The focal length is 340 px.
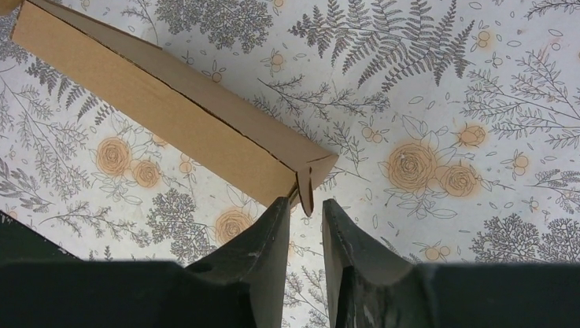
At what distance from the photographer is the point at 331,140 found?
304 millimetres

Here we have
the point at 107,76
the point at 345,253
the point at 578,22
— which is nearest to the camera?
the point at 345,253

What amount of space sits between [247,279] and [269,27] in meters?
0.292

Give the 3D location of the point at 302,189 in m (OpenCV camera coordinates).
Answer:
(0.006, 0.012, 0.156)

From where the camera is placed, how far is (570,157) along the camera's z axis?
0.863ft

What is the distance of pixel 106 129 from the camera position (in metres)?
0.353

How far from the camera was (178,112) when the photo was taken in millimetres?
184

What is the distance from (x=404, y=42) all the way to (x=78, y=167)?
34.4cm

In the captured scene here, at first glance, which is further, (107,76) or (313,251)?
(313,251)

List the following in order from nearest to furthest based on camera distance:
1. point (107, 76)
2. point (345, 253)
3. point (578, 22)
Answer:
1. point (345, 253)
2. point (107, 76)
3. point (578, 22)

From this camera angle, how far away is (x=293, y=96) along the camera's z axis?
1.020 ft

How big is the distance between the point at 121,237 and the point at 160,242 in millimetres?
44

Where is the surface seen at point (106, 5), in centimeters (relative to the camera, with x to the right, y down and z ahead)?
(-18.5, -16.1, 35.0)

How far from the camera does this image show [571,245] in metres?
0.264

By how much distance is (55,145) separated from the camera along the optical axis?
0.367 meters

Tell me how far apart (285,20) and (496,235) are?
0.865ft

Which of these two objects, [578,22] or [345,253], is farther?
[578,22]

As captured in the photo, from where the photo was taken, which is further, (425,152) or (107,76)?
(425,152)

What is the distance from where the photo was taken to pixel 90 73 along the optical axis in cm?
20.0

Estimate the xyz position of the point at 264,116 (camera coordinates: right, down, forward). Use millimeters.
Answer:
(-21, -41, 289)

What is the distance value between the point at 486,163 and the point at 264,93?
0.667ft

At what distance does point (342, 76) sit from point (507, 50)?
13.8 cm

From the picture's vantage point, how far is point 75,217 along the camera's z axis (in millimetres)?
363
